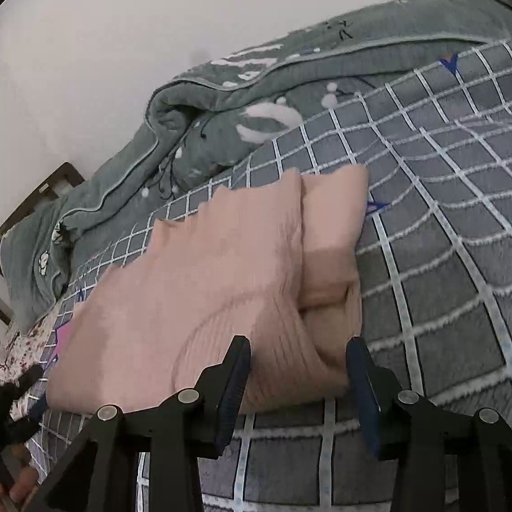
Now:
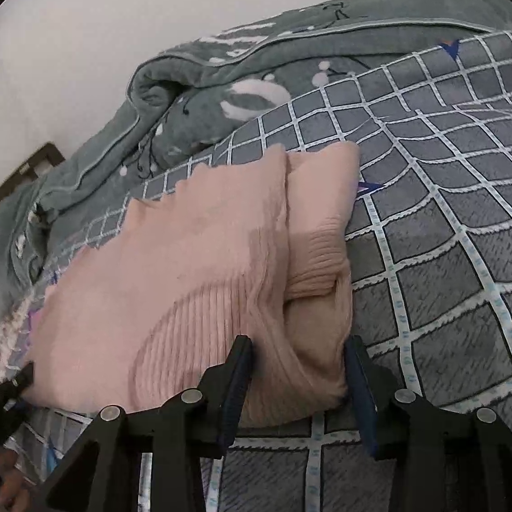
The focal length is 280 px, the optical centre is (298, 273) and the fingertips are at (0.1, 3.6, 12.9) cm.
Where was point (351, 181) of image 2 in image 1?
[360, 202]
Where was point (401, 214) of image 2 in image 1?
[405, 230]
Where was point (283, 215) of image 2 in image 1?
[298, 234]
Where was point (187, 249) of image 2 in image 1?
[210, 267]
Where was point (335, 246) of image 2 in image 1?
[346, 261]
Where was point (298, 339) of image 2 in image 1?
[314, 341]
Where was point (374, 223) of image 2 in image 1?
[381, 239]
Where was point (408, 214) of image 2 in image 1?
[411, 230]
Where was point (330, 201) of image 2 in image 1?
[342, 221]
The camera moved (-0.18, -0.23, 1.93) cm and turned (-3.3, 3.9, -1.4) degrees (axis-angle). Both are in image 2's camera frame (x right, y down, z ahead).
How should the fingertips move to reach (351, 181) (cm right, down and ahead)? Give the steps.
Match in image 1: (360, 202)
Lens distortion: small
With the camera's turn undone = (360, 202) rotated by (3.3, -3.9, 1.4) degrees = (343, 187)
Disparity in x = 343 − 351 = -8 px, too small to triangulate
Depth ≈ 17.7 cm
Right of the camera ≈ 3.5 cm
Down from the camera ≈ -6.1 cm
Offset = (right, down, depth) − fingertips = (3.5, -6.1, 17.7) − (0.1, 3.6, 12.9) = (3.4, -9.7, 4.8) cm
Would the fingertips close on that exact spot? no
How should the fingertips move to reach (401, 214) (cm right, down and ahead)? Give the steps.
Match in image 1: (405, 230)
Lens distortion: small
With the camera's turn undone = (405, 230) rotated by (3.3, -3.9, 1.4) degrees = (386, 217)
Disparity in x = 386 − 401 = -15 px
Pixels from centre = 386 − 298 = 88 px
Depth = (focal length × move right − pixels from centre × move ahead) / disparity = (280 × (-0.18) − 88 × 1.93) / (-15) = (-50.4 − 169.84) / (-15) = -220.24 / (-15) = 14.7 cm
Right of the camera ≈ 5.8 cm
Down from the camera ≈ -3.3 cm
Offset = (right, down, depth) − fingertips = (5.8, -3.3, 14.7) − (0.1, 3.6, 12.9) = (5.7, -6.9, 1.8) cm
Would the fingertips close on that exact spot? no
